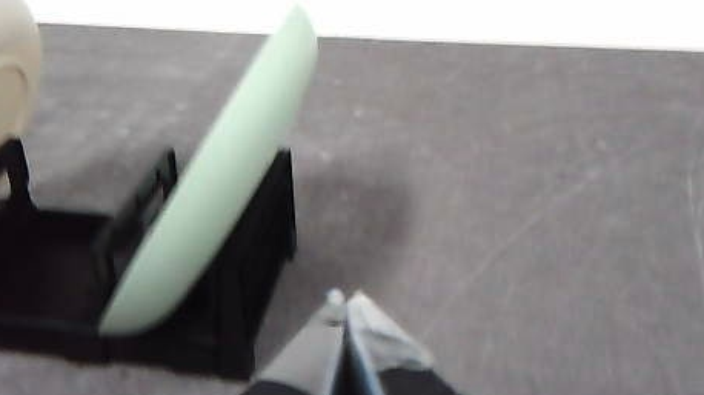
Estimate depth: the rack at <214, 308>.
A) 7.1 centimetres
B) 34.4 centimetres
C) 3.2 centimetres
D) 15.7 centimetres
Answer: B
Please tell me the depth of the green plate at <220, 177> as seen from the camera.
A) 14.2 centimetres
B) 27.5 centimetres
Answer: B
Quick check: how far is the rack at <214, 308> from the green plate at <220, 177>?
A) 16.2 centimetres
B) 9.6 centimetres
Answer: B
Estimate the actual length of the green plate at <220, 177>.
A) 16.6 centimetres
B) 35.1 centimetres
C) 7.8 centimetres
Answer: A
